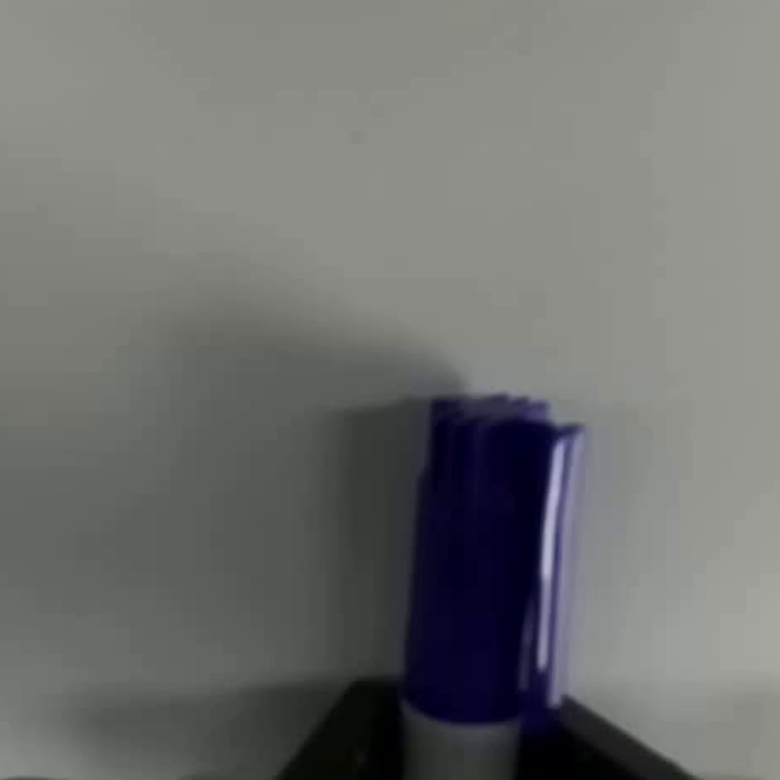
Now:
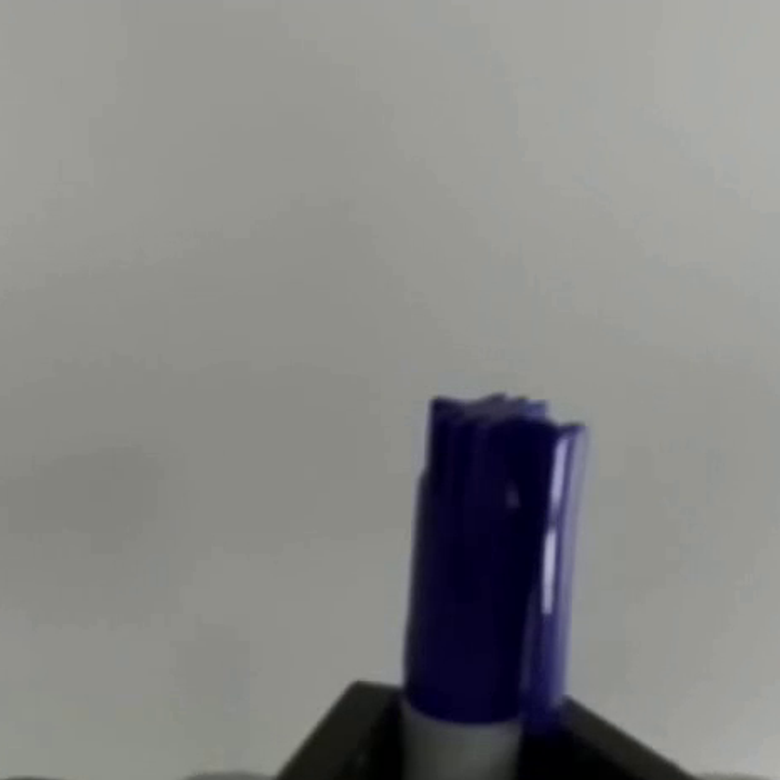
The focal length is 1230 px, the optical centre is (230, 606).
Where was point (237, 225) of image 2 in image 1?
out of view
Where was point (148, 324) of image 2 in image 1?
out of view
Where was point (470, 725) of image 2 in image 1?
on the gripper
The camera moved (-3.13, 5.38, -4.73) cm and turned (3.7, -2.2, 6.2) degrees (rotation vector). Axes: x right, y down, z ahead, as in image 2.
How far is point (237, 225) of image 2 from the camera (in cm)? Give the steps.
In image 1: out of view, so can't triangulate
Depth ~ 20.1 cm
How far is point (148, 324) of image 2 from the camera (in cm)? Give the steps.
In image 1: out of view, so can't triangulate
Depth ~ 20.5 cm
